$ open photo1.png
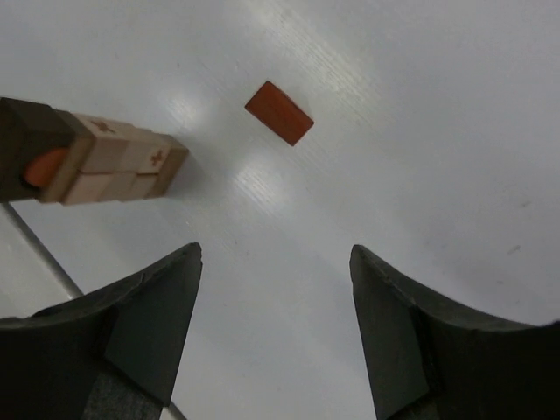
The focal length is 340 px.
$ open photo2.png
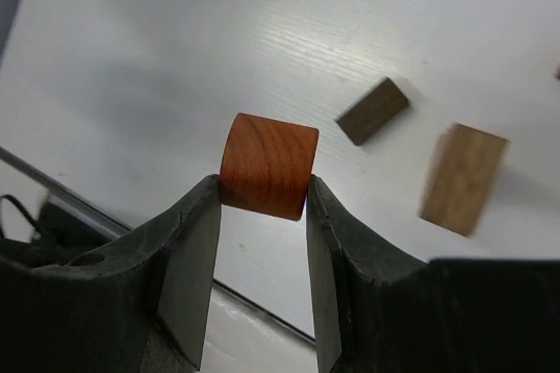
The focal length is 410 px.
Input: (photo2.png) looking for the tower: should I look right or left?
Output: right
